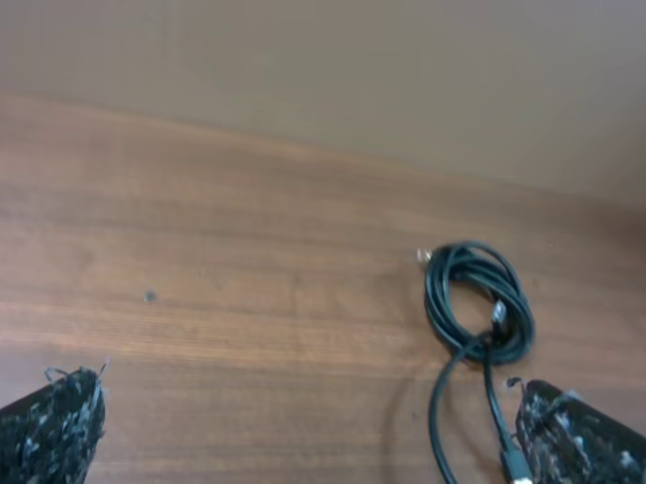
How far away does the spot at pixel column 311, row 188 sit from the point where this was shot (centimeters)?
Around 52.3cm

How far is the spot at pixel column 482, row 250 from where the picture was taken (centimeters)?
Around 48.8cm

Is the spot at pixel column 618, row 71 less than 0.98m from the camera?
Yes

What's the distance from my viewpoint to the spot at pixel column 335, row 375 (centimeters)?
Around 31.0cm

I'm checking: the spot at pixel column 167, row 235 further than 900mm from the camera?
No

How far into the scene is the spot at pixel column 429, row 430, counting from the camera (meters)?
Around 0.291m

